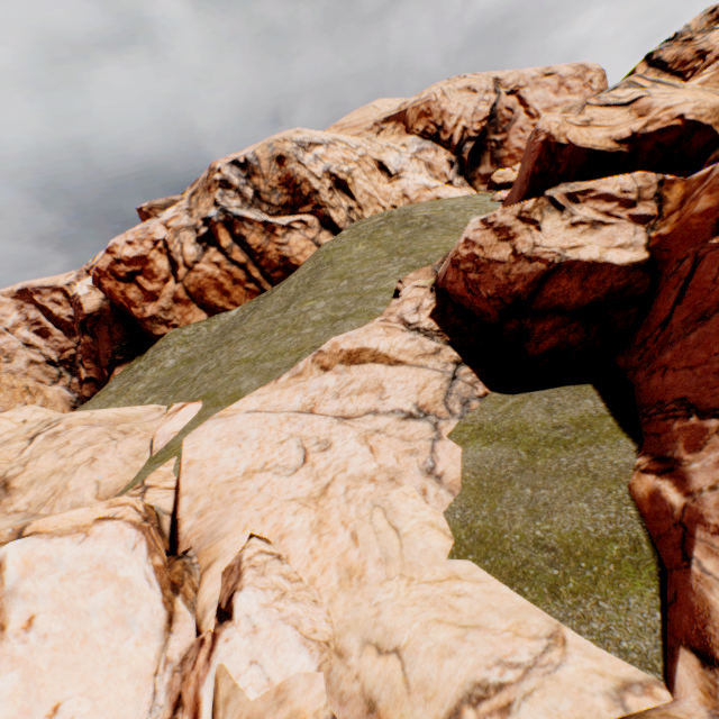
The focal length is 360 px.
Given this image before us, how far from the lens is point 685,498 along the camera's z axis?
4699 mm

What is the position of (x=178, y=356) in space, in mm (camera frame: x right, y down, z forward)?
(-15779, -244, 31266)

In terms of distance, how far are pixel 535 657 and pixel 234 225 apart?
36939 mm

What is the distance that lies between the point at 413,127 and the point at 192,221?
105 ft

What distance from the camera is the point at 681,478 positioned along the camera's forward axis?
16.4ft

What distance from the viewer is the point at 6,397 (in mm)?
28328

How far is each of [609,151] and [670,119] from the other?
1.53 meters

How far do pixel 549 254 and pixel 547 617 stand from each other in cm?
814

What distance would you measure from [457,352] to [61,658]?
10.6 meters

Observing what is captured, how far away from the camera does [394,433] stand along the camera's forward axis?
31.7 ft

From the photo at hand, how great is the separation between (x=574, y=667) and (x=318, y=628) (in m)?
3.32

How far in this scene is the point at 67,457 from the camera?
44.5 feet

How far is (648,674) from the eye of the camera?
3.84 metres

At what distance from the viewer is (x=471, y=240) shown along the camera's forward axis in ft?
37.4

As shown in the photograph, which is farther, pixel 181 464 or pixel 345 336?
pixel 345 336

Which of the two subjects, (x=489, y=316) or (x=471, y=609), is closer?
(x=471, y=609)

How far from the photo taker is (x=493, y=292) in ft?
34.3

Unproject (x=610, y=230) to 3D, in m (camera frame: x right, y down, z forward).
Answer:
(6.35, -3.25, 9.09)

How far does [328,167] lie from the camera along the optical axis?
37375mm

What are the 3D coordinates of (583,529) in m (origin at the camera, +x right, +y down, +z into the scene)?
(3.48, 2.64, 5.58)

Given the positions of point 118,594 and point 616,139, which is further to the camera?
point 616,139

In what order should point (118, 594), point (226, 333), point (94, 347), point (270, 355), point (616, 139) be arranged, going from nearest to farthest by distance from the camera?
point (118, 594) < point (616, 139) < point (270, 355) < point (226, 333) < point (94, 347)

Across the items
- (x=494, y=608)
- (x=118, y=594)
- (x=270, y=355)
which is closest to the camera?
(x=494, y=608)
